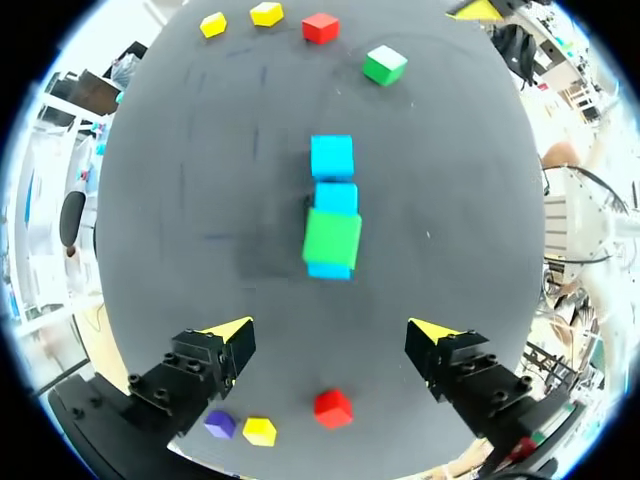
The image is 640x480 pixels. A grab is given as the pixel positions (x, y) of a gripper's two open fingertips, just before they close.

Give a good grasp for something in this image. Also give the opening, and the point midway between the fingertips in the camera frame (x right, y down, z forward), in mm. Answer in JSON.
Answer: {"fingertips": [[294, 231], [367, 243]], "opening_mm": 53, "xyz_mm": [1, -5, 148]}

